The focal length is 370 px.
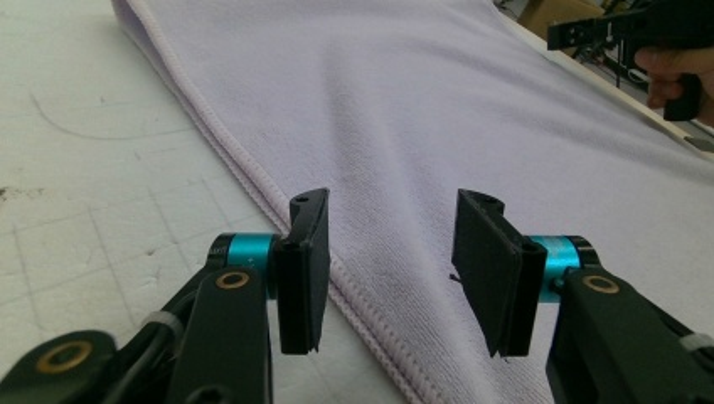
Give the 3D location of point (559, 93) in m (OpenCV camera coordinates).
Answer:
(0.176, -0.095, 0.316)

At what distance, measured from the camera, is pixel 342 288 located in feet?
0.430

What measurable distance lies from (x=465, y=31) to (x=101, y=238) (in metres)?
0.351

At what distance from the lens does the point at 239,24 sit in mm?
242

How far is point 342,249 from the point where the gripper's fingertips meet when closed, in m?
0.032

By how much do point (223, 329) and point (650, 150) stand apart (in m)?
0.360

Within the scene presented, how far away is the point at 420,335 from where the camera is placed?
0.131 meters

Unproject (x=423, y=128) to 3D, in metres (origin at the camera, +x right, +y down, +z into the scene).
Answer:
(0.039, -0.044, 0.218)

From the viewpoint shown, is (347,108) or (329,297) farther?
(347,108)

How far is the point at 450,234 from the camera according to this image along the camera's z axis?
0.549 feet

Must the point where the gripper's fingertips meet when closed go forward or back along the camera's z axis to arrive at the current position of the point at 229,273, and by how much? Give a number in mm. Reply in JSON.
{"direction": "back", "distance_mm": 44}

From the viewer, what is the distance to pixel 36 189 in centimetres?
12.4

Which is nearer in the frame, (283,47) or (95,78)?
(95,78)

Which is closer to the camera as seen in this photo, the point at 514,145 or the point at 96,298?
the point at 96,298

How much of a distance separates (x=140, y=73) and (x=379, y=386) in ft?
0.592

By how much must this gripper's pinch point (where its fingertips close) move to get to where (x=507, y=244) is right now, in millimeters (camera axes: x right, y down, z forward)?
(21, 1, -39)

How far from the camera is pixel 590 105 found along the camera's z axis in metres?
0.322

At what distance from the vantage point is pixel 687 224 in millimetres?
240

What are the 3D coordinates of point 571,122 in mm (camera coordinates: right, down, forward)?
(167, -62, 284)

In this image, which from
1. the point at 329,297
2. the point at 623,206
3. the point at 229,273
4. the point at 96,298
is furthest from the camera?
the point at 623,206

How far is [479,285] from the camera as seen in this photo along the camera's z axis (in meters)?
0.085

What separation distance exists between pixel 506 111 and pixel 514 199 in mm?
93

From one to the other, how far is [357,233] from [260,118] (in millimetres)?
81

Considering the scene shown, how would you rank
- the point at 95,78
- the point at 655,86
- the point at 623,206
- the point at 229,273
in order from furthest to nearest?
1. the point at 655,86
2. the point at 623,206
3. the point at 95,78
4. the point at 229,273

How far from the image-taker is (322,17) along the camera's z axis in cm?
28.4

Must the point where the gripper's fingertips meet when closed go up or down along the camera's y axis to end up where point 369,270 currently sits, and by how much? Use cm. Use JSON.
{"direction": "down", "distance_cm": 1.9}

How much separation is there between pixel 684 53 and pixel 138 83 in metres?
0.418
